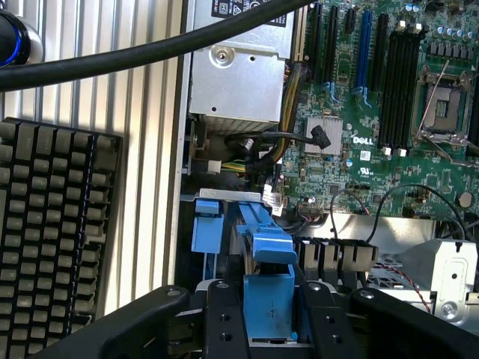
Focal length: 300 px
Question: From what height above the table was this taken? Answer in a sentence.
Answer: It's 35.8 cm up.

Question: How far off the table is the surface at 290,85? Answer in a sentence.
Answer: It's 9.9 cm up.

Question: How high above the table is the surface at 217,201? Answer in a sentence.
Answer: It's 14.8 cm up.

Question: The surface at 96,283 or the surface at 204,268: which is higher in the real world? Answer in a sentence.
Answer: The surface at 204,268 is higher.

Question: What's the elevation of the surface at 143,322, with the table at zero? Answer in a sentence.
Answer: It's 27.4 cm up.

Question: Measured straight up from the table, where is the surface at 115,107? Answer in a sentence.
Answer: It's 0.0 cm up.

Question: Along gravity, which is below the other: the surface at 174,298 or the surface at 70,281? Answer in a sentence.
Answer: The surface at 70,281 is lower.

